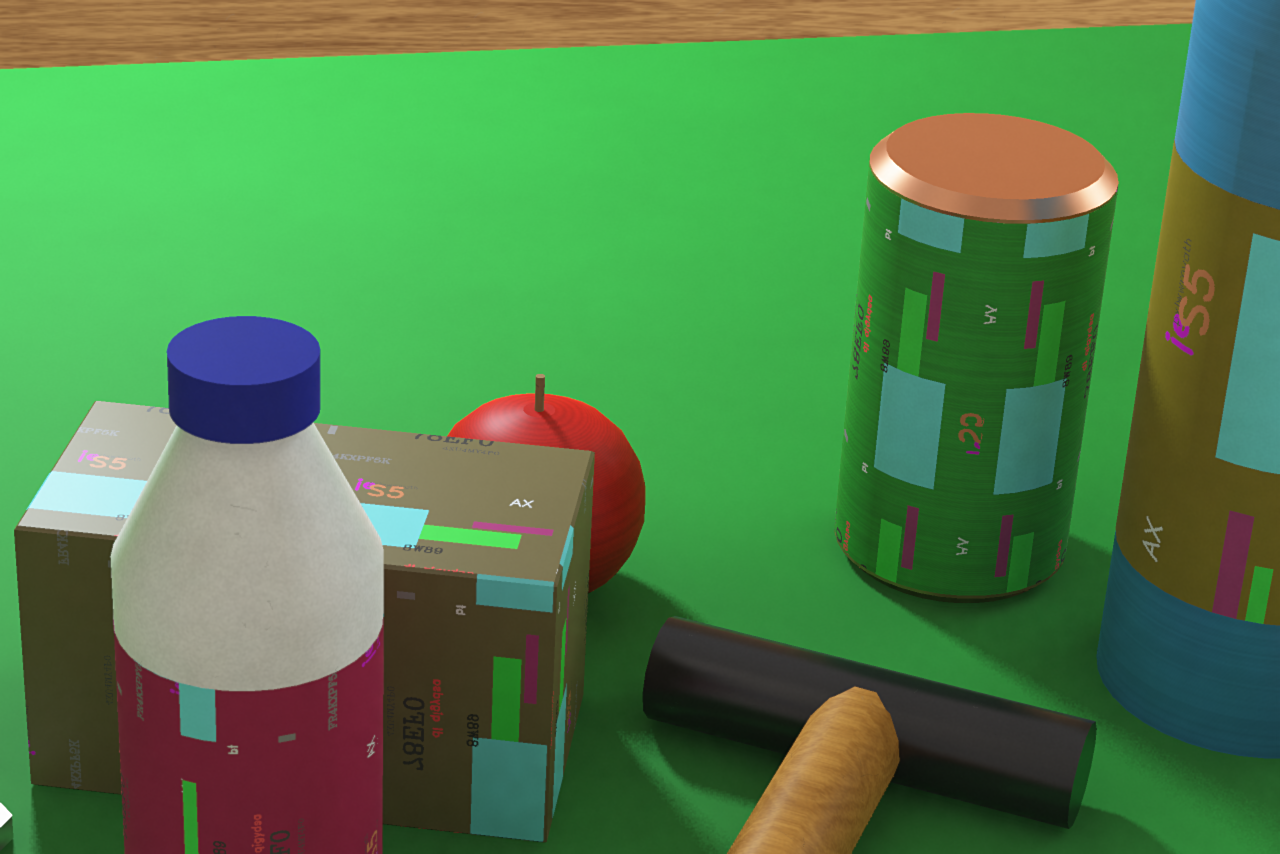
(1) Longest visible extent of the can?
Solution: about 134 mm
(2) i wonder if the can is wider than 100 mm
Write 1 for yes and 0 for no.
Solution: 0
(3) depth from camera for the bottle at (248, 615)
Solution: about 548 mm
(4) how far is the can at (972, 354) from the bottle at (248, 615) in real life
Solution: about 252 mm
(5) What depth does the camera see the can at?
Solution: about 731 mm
